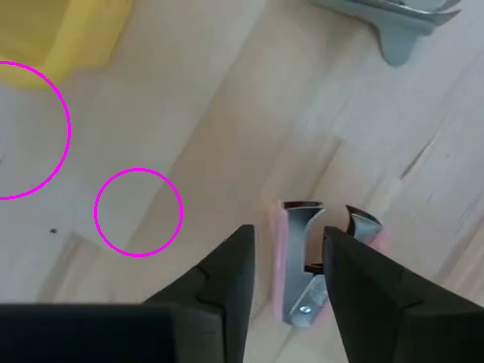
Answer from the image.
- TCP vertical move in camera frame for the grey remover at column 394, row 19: Up
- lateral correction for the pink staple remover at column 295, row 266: 0.5 centimeters to the right
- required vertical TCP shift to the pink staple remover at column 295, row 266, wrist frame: 2.3 centimeters down
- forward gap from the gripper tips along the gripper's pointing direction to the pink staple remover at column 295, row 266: 1.7 centimeters
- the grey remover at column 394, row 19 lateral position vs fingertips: 4.1 centimeters to the right
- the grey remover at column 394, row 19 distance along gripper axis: 4.0 centimeters
